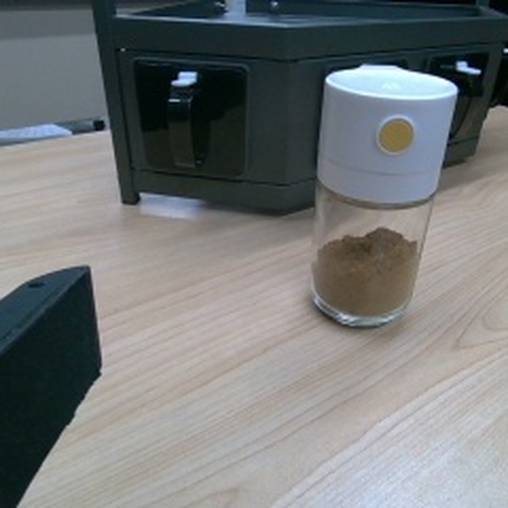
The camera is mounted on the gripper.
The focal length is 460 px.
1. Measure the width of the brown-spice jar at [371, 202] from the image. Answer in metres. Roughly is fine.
It measures about 0.06 m.
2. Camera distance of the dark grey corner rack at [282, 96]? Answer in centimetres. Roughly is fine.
Its depth is about 34 cm.
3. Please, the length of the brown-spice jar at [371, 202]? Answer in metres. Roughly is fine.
Estimated 0.14 m.
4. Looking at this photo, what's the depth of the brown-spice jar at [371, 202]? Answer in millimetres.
The depth is 228 mm.
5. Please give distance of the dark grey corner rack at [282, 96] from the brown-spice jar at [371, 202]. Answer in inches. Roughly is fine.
Around 6 in, point to point.
